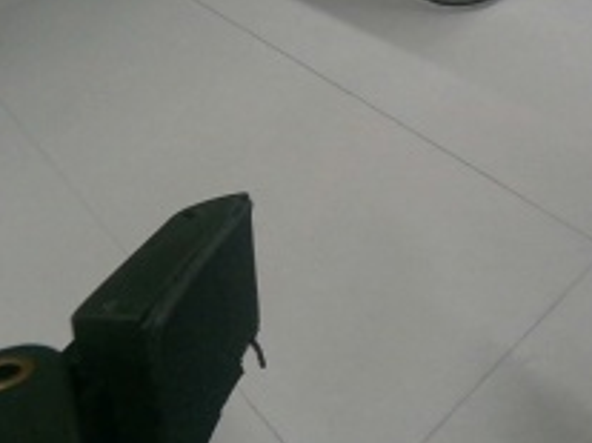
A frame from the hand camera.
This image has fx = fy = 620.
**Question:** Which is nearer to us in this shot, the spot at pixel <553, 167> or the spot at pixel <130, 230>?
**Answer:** The nearer one is the spot at pixel <553, 167>.

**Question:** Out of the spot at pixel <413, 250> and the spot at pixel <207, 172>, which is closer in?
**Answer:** The spot at pixel <413, 250> is the nearer one.

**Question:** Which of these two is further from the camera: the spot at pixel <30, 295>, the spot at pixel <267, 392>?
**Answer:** That would be the spot at pixel <30, 295>.

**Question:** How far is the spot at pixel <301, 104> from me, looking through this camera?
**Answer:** Around 8.9 in.

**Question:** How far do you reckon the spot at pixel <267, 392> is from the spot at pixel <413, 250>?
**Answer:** Just about 2.1 in.

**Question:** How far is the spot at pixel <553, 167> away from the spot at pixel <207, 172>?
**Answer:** It's about 4.5 in.

